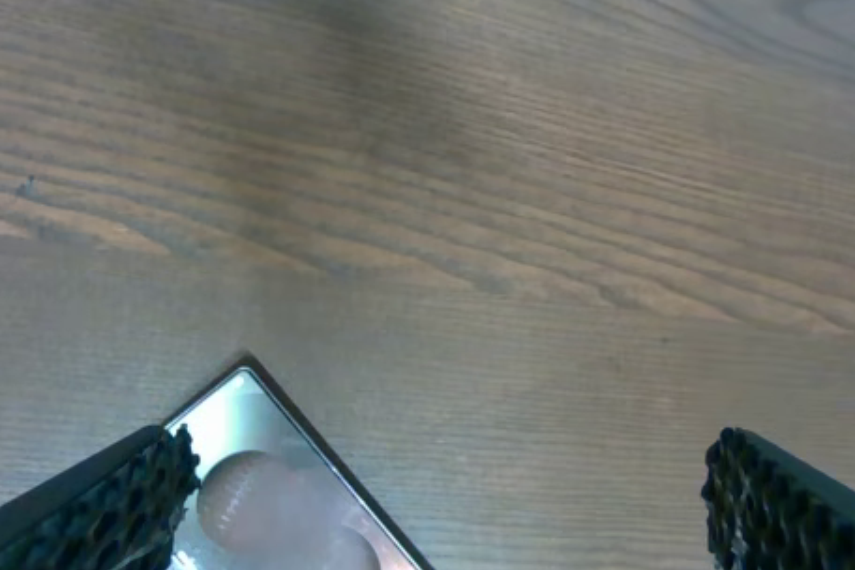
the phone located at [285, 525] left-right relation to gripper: Left
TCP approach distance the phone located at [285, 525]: 0.134 meters
